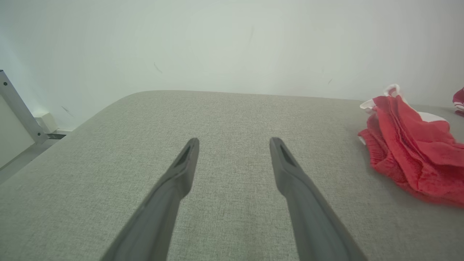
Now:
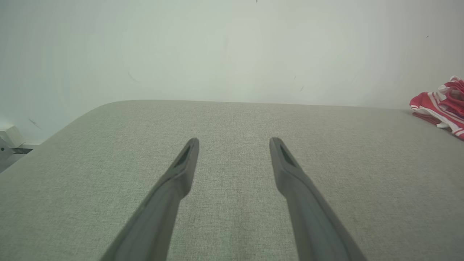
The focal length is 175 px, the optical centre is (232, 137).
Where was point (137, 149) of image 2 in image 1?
[165, 139]
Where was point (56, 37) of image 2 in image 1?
[86, 27]
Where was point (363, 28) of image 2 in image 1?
[404, 15]
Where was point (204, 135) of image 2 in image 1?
[230, 126]
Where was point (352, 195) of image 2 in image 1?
[392, 198]
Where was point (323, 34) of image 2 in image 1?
[358, 23]
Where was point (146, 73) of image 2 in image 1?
[171, 64]
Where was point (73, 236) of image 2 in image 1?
[105, 221]
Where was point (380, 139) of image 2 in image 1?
hidden
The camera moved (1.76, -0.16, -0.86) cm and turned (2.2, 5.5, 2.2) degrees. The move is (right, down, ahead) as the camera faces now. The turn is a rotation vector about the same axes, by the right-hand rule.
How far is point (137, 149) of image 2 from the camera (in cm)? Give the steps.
Same point in image 1: (165, 139)
Lens distortion: small
Without the rotation = (165, 139) rotated by (-2.2, -5.5, -2.2) degrees = (145, 149)
Parallax in x = 145 - 137 = 8 px, too small to triangulate
Depth: about 27.5 cm
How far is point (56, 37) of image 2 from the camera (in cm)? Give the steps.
Same point in image 1: (86, 27)
Lens distortion: too large to triangulate
Depth: about 51.2 cm
